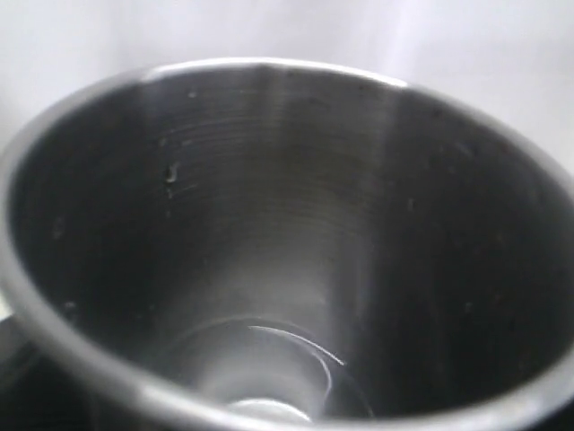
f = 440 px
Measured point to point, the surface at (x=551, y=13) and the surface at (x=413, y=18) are 3 inches apart.
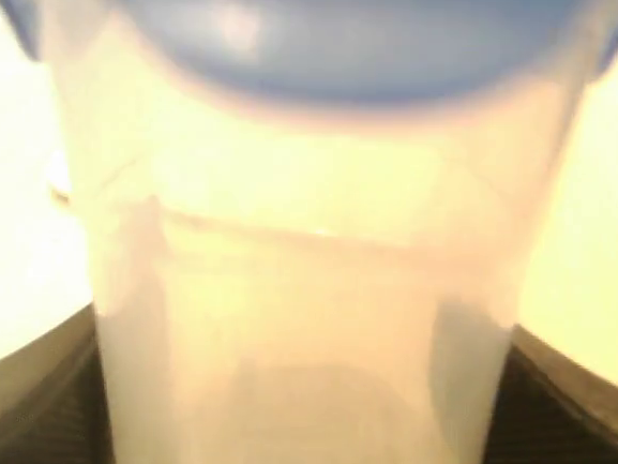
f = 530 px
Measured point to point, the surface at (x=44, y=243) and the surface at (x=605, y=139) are 14 inches apart.
